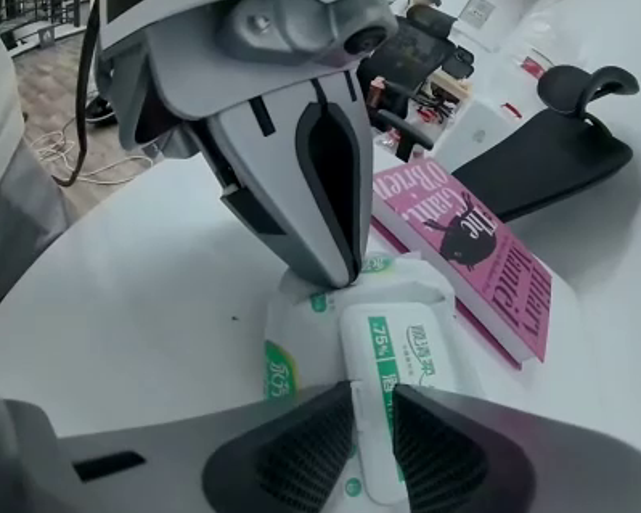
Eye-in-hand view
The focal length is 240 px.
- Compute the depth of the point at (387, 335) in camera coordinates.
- The depth is 12.2 cm.
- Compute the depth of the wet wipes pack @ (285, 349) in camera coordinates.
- The depth is 12.8 cm.
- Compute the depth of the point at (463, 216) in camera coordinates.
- The depth is 24.4 cm.
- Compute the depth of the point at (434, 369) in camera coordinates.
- The depth is 11.9 cm.
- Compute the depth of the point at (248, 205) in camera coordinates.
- The depth is 9.9 cm.
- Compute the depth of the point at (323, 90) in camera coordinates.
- The depth is 10.1 cm.
